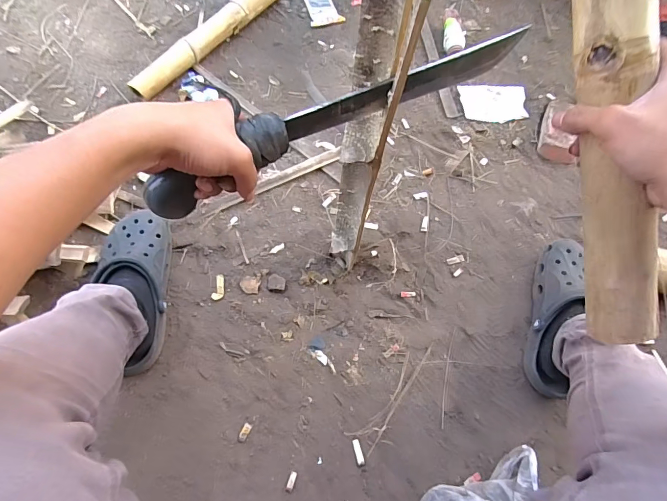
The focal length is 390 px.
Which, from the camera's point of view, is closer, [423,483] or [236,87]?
[423,483]

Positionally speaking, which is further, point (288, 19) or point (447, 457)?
point (288, 19)

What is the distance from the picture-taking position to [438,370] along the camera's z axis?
2.091 ft

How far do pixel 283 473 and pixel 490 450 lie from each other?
309 mm

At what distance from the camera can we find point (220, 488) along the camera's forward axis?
531mm

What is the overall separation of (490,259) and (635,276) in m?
0.402

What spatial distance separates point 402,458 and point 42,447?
1.591ft

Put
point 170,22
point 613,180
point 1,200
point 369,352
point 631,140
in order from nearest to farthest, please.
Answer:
point 1,200
point 631,140
point 613,180
point 369,352
point 170,22

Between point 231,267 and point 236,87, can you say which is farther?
point 236,87

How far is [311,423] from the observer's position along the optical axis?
0.587 meters

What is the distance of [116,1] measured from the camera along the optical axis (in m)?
1.023

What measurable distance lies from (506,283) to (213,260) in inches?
21.22

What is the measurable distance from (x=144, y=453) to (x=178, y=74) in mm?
772

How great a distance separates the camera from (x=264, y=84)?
0.928m

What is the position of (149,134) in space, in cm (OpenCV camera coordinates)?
(-12.5, -7.8, 26.3)

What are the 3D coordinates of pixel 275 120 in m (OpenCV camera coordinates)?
(-0.049, -0.111, 0.332)

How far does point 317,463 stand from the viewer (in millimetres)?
559

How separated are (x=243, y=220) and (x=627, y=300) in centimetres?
60.9

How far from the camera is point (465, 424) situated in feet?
1.979

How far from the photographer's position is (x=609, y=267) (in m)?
0.342

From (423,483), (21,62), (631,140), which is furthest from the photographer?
(21,62)

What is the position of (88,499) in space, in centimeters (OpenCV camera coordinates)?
(-14.3, 14.6, 22.7)

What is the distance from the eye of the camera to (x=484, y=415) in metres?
0.610
